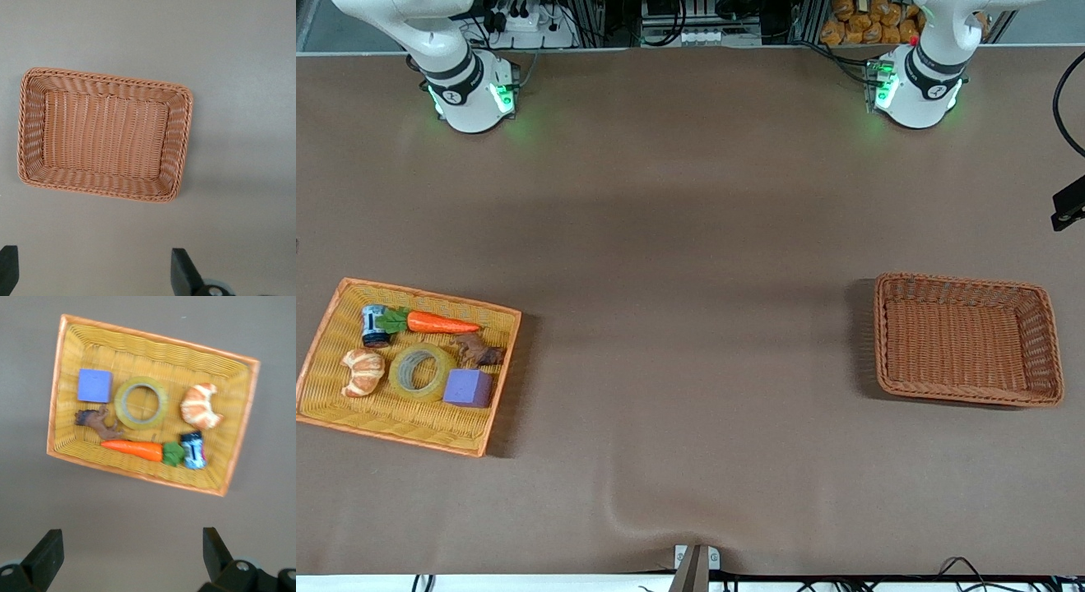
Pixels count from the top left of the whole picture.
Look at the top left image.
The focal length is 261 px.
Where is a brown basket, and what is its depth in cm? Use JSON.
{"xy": [104, 134], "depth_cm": 58.6}
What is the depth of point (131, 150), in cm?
59.1
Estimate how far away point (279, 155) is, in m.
0.586
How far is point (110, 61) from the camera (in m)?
0.561
